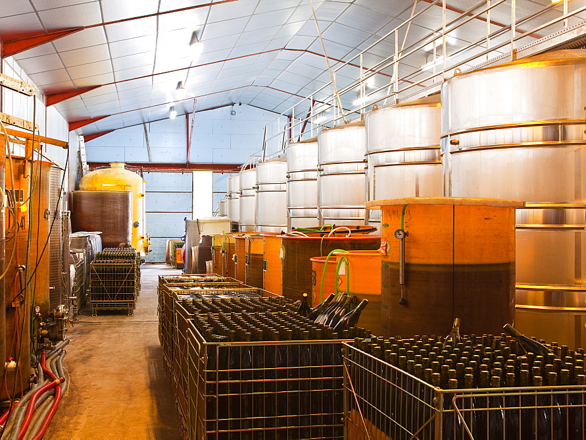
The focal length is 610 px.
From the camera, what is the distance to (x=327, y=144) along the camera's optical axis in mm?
11111

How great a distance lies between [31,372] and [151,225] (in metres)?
21.6

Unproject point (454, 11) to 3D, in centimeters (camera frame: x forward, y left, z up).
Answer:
(1549, -405, 523)

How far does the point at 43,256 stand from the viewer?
25.1 feet

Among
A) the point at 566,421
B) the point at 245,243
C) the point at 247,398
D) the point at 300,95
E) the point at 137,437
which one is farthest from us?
the point at 300,95

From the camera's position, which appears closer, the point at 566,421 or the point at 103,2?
the point at 566,421

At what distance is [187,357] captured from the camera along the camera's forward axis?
449 centimetres

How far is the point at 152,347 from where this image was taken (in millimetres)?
9339

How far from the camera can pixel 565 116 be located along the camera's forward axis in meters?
5.55

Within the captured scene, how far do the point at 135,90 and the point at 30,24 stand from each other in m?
8.25

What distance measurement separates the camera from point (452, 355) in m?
2.88

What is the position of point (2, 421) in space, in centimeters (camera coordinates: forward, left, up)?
(550, 261, -181)

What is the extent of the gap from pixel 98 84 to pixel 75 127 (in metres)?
4.89

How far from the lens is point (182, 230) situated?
28745mm

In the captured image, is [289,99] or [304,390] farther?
[289,99]

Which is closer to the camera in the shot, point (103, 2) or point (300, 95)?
point (103, 2)

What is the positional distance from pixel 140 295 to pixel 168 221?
12871mm

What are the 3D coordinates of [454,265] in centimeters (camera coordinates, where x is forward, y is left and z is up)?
(432, -113, -32)

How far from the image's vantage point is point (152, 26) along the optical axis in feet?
42.2

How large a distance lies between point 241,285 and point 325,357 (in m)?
4.13

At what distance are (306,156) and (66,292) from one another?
569 cm

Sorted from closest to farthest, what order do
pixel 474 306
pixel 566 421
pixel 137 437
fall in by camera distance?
pixel 566 421
pixel 474 306
pixel 137 437

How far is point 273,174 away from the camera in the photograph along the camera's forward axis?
633 inches
